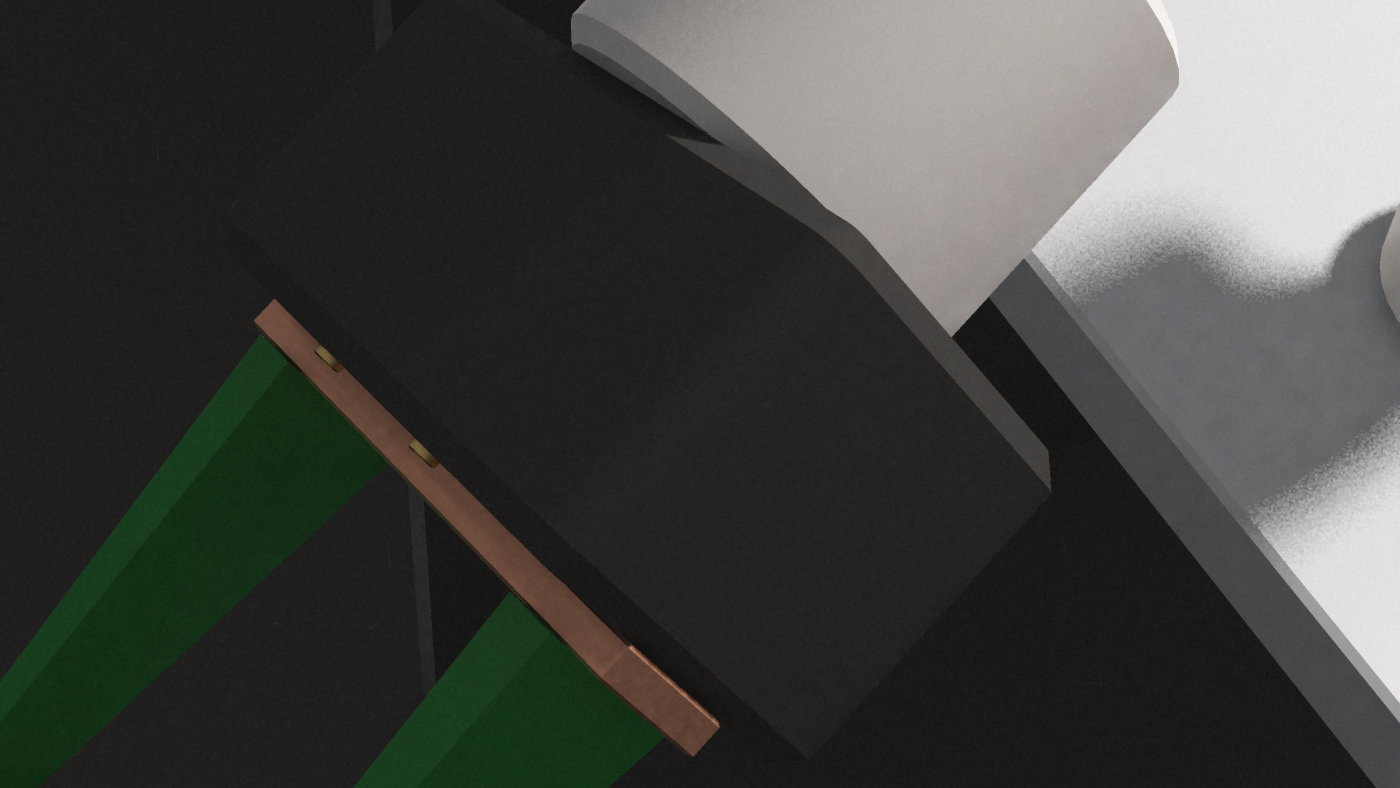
**depth of the spot at pixel (82, 192)
A rough figure will do. Write numbers in words.**
One hundred seventy centimetres.

**How far does the spot at pixel (206, 644) lie from the point of view of this shot? A rough figure will do. Write numbers in words.**
One hundred fifty centimetres.

**I want to know how far the spot at pixel (30, 679) is from the camera. A rough figure will do. Write numbers in words.**
Forty centimetres.

**Distance of the spot at pixel (501, 542) from camera < 87 centimetres?**
Yes.

